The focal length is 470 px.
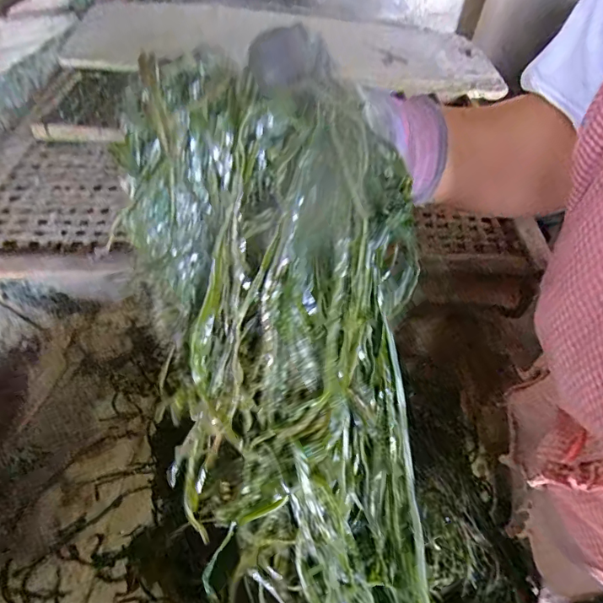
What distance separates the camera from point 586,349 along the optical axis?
0.806 feet

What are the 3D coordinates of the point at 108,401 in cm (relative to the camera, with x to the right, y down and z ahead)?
(-29.5, 15.6, 69.5)

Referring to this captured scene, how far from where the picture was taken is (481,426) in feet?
2.042

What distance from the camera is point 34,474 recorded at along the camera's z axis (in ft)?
2.036

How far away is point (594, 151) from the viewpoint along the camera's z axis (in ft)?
0.895

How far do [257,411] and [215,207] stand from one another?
0.116 meters

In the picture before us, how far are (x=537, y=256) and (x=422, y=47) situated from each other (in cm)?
72.7

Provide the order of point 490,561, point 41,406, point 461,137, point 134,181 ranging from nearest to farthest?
point 134,181
point 461,137
point 490,561
point 41,406

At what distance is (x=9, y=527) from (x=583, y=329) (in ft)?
2.239

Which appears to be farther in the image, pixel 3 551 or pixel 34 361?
pixel 34 361

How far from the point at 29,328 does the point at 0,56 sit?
686 millimetres

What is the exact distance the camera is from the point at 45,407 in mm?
675

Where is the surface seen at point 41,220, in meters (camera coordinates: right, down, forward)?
(-0.354, -0.105, 0.648)

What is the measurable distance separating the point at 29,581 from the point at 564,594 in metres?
0.574

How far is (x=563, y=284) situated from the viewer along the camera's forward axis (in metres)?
0.268

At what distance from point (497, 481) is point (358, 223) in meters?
0.444

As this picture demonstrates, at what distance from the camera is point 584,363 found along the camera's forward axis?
0.808ft

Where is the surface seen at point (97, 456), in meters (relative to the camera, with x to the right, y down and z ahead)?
(-0.292, 0.224, 0.641)

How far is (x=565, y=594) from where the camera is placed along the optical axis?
333mm

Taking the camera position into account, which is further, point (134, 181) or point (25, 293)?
point (25, 293)

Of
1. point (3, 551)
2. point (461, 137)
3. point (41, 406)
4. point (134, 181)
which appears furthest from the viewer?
point (41, 406)

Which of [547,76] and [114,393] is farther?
[114,393]

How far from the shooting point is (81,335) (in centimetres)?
73.6
